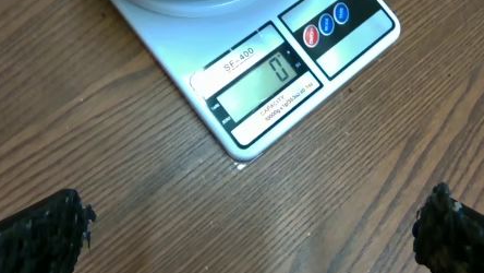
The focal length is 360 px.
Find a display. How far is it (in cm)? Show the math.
Location: (273, 73)
Edge pixels: (227, 111), (287, 62)
Apparent size = sqrt((287 - 227)^2 + (111 - 62)^2) = 77 px
Real size: about 5.0 cm
Depth = focal length * real size / apparent size = 360 * 5.0 / 77 = 23.4 cm
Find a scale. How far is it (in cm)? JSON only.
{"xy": [258, 50], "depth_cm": 22.9}
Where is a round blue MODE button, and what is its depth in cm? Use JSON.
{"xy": [326, 23], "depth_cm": 24.2}
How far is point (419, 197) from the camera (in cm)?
22.8
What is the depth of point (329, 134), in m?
0.24
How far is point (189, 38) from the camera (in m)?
0.23
